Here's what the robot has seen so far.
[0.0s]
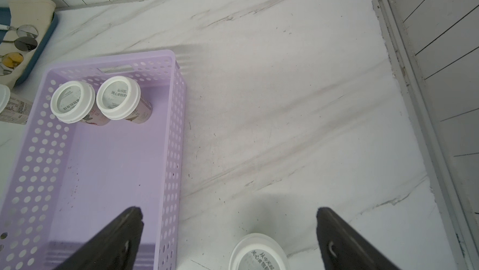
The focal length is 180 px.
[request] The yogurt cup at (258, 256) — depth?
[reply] I'd say 216 millimeters.
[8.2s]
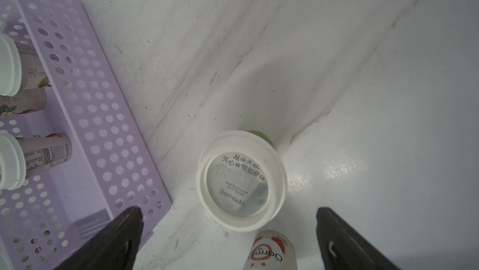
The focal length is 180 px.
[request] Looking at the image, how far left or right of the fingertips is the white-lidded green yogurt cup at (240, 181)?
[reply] Close to 8 millimeters right.
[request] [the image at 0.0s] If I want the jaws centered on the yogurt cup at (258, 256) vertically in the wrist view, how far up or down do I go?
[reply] Looks like 150 millimeters down.
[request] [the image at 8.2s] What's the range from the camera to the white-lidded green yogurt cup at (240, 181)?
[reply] I'd estimate 141 millimeters.
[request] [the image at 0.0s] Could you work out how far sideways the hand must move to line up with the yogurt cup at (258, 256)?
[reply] Should be 34 millimeters right.
